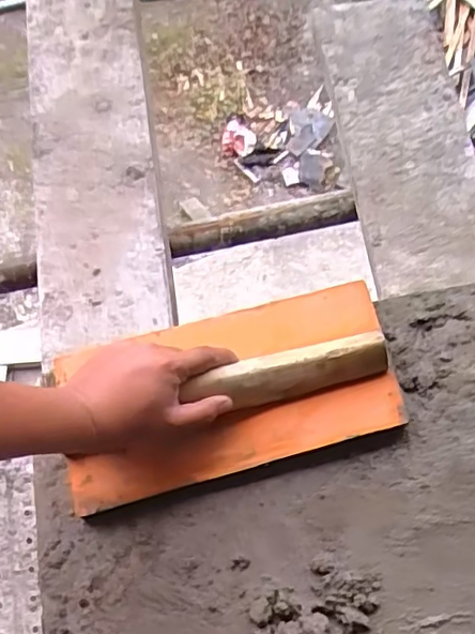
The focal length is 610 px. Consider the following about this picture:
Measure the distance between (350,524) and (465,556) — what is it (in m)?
0.11

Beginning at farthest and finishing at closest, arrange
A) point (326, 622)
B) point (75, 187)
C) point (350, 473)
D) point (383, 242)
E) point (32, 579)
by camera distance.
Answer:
point (32, 579) > point (75, 187) > point (383, 242) > point (350, 473) > point (326, 622)

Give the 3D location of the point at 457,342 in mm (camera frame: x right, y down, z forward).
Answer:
(228, 26, 622)

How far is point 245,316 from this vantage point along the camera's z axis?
0.62 m

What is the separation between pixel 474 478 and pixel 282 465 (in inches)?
7.26

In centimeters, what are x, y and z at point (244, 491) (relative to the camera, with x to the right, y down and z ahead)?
(0.6, 16.8, 57.5)

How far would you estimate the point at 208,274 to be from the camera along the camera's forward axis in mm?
2722

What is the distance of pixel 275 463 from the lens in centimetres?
57.2

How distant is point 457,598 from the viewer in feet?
1.69

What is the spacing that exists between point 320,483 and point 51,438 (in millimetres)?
252

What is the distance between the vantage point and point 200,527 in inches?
22.33

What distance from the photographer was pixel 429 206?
0.72 m

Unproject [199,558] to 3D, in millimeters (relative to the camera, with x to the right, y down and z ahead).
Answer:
(-36, 227, 555)

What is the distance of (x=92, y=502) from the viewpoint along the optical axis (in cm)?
57.3

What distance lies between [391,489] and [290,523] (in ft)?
0.33

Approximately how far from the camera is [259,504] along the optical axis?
567mm

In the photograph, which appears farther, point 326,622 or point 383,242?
point 383,242

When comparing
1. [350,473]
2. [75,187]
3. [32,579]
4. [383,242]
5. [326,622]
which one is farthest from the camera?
[32,579]

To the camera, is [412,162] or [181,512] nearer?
[181,512]

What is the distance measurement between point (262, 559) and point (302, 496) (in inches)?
2.75

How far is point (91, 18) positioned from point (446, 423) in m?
0.74

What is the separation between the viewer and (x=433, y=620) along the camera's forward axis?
507mm

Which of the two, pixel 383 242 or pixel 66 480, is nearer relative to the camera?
pixel 66 480
